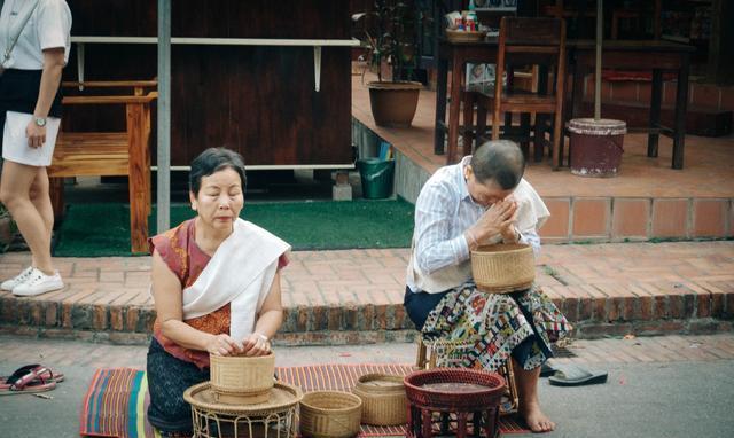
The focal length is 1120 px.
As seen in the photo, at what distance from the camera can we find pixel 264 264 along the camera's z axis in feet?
13.9

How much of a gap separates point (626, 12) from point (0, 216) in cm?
745

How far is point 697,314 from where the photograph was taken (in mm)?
6008

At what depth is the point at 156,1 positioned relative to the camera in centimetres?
807

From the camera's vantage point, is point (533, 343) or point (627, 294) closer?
point (533, 343)

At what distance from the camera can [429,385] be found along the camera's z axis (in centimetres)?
426

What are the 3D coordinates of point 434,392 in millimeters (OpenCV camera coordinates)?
(240, 620, 4004)

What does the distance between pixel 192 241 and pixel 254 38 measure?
4.26 meters

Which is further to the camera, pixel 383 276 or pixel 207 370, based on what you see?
pixel 383 276

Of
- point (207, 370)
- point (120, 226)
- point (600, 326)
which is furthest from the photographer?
point (120, 226)

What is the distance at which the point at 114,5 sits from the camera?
8.01 metres

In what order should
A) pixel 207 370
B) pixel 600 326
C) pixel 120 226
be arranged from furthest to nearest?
pixel 120 226
pixel 600 326
pixel 207 370

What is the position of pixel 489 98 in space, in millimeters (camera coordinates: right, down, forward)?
(871, -862, 7992)

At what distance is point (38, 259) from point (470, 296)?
2532 mm

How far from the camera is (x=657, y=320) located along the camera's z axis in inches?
235

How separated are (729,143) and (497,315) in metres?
6.04

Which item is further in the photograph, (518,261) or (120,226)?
(120,226)

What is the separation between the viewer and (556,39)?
25.3ft

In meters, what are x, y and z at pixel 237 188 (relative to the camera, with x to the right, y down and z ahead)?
(-0.47, -0.11, 4.11)

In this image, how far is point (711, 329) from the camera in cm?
602

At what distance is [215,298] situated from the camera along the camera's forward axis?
13.7 ft

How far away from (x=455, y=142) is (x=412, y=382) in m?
4.03

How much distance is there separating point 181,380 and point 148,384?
291mm
